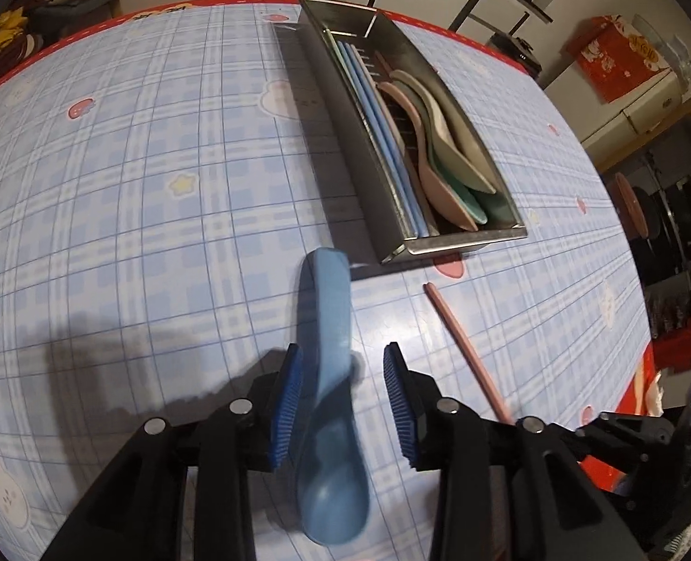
* **pixel <365, 47> or pixel <490, 358> nearer camera:** Pixel <490, 358>
* **pixel <303, 413> camera range:** 12.1 centimetres
* **closer to viewer pixel <261, 218> vs pixel <133, 300>:** Pixel <133, 300>
* **pixel <193, 228> distance from lens:** 13.5 centimetres
* **pixel <252, 193> observed depth:** 15.1 centimetres
